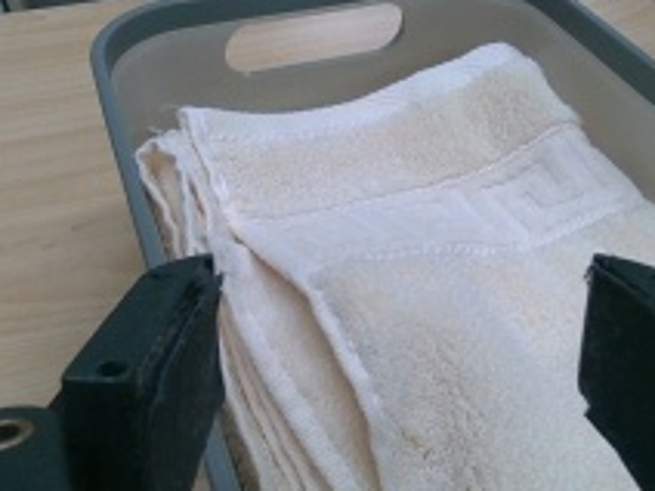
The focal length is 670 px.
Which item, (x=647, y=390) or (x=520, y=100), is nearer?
(x=647, y=390)

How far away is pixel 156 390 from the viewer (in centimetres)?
7.2

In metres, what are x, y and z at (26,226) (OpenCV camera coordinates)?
(-0.135, -0.008, 0.300)

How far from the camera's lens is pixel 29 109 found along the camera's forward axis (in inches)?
14.15

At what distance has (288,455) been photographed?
161 millimetres

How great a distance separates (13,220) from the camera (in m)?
0.30

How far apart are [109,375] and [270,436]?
9.9cm

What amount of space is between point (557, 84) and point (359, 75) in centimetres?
8.9

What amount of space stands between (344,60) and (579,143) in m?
0.11

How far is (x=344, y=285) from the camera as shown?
0.19 m

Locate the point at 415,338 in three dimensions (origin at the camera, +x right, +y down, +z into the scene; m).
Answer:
(0.023, 0.025, 0.177)

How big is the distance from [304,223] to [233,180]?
3.0cm

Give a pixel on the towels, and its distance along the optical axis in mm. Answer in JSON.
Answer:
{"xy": [418, 279], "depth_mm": 196}

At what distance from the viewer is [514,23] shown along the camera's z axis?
306 millimetres

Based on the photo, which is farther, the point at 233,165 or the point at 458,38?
the point at 458,38

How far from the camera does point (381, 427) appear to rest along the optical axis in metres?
0.16

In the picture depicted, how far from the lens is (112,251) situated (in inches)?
11.50

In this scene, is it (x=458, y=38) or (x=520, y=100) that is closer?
(x=520, y=100)
